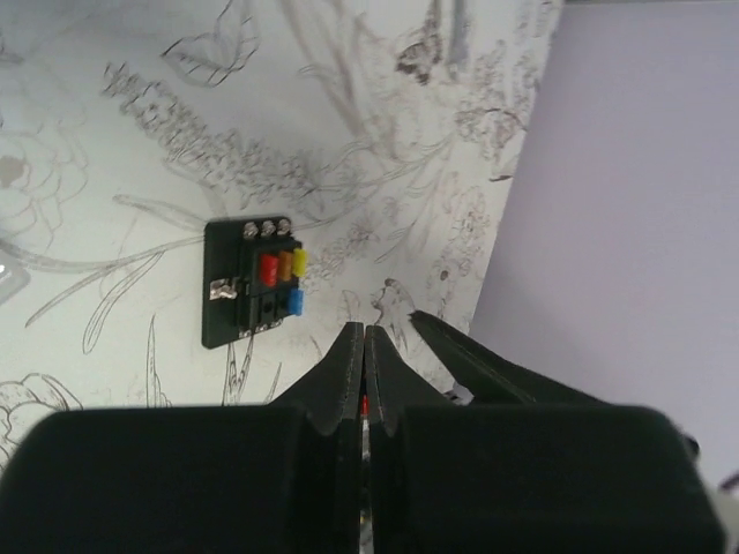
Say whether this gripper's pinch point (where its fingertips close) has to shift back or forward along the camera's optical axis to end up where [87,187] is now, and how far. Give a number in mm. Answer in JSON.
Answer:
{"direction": "forward", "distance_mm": 65}

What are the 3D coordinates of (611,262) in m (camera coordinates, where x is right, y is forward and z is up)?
(0.372, 0.693, 0.025)

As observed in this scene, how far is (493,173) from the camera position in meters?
0.650

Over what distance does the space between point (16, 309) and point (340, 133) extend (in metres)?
0.240

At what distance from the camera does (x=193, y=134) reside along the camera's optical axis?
0.253 m

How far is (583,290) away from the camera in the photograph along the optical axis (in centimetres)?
71.2

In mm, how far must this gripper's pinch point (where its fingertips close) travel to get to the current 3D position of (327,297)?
254

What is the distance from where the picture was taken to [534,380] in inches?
7.44

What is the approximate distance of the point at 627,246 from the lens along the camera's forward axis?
68.3 cm

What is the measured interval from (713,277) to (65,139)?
0.761m

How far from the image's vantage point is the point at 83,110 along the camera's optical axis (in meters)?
0.205

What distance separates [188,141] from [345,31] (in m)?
0.153

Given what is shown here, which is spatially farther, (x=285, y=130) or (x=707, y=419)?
(x=707, y=419)

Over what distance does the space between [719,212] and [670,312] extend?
0.154 m

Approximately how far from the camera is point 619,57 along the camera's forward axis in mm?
687

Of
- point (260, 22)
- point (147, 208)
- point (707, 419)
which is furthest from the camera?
point (707, 419)

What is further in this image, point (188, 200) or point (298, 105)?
point (298, 105)

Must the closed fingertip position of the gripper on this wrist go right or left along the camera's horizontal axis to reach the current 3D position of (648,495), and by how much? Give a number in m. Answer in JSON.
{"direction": "right", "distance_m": 0.025}

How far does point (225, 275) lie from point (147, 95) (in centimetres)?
11.4

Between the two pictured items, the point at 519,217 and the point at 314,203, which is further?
the point at 519,217

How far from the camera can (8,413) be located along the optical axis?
0.705ft

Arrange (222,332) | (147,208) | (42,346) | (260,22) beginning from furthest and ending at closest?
(222,332)
(260,22)
(147,208)
(42,346)

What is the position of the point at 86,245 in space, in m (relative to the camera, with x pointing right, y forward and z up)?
(-0.141, 0.222, 0.017)

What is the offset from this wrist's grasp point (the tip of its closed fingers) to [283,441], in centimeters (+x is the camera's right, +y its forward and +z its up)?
(0.0, -11.5, 0.5)

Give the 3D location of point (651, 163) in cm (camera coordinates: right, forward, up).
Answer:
(42.0, 66.7, 17.2)

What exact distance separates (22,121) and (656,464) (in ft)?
0.792

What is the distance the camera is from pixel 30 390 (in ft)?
0.721
